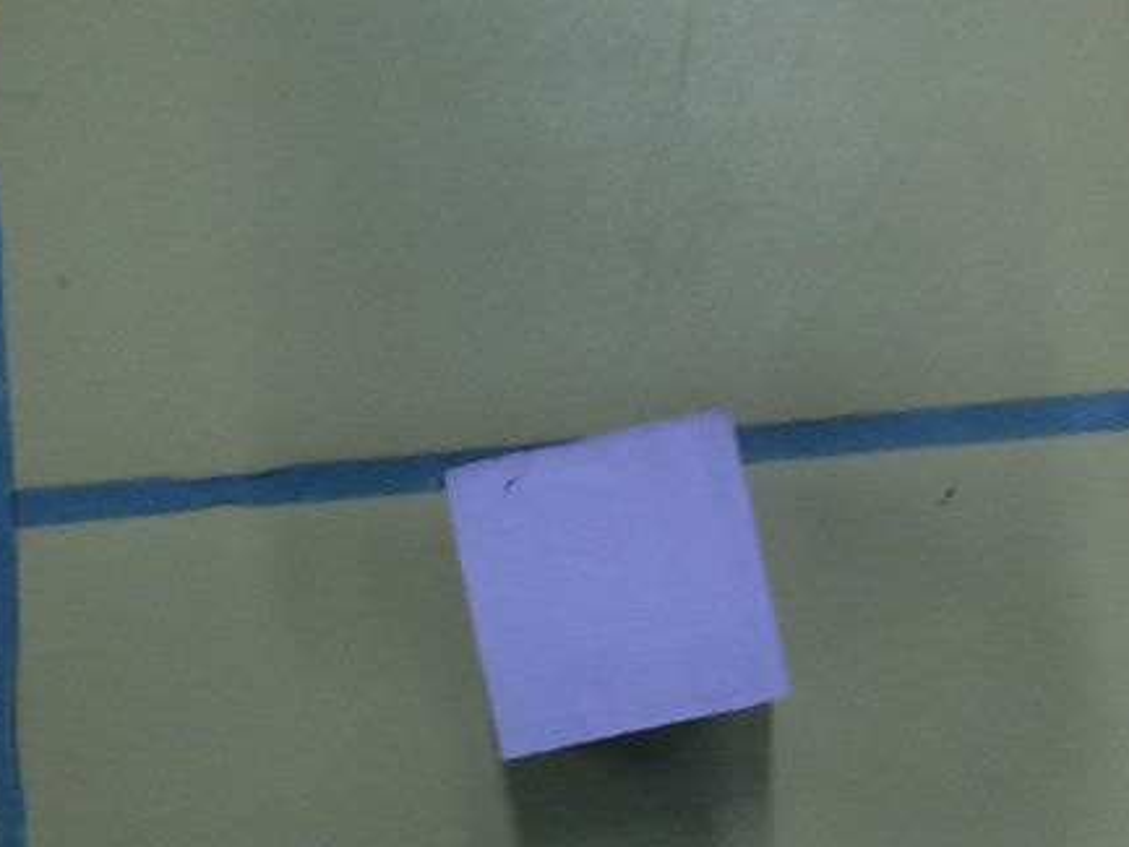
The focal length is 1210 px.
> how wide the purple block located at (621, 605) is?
The purple block located at (621, 605): about 5.9 centimeters.
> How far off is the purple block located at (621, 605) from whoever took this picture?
I'd estimate 24.1 centimeters.
